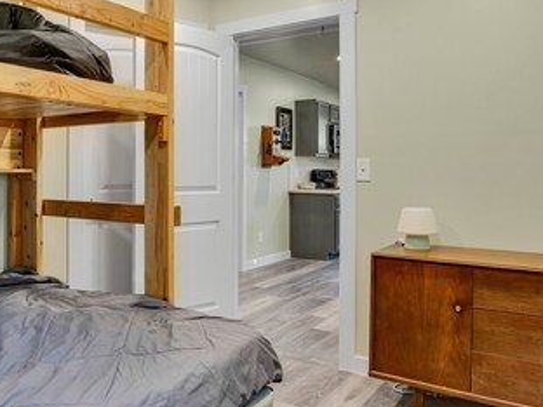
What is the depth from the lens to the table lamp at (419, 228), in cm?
253.9
